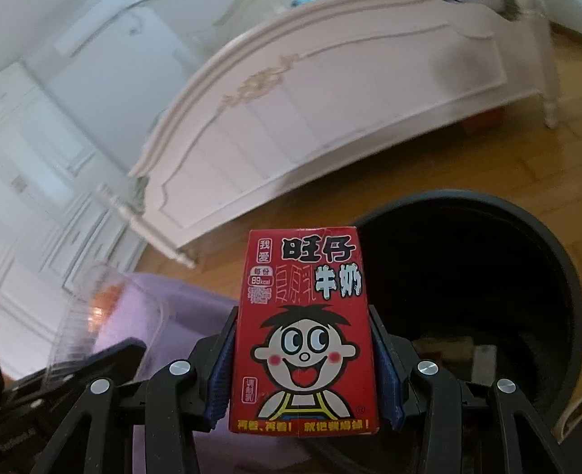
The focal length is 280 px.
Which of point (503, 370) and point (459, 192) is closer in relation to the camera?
point (459, 192)

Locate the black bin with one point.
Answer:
(569,290)

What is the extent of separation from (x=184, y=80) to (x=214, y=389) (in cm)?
322.3

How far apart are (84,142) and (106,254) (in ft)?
3.88

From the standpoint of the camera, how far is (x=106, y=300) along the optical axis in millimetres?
303

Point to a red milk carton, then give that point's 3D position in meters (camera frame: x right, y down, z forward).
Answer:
[302,336], at (0.004, 0.035, 0.095)

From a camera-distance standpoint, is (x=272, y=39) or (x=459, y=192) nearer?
(x=459, y=192)

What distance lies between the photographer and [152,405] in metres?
0.06

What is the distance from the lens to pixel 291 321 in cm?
9.9

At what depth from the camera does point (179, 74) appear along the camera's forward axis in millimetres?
2485

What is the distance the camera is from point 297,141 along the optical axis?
92.7cm

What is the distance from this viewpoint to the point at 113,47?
1.99 meters

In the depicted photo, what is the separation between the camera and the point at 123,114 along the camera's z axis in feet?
7.65

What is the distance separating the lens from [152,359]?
0.614ft

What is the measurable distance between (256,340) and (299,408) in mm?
29

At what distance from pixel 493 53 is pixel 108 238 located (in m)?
2.82

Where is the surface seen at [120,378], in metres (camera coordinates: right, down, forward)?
(-0.089, 0.071, 0.111)

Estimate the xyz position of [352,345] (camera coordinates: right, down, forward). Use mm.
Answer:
(22, 38, 92)

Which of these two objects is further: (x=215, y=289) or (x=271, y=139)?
(x=215, y=289)
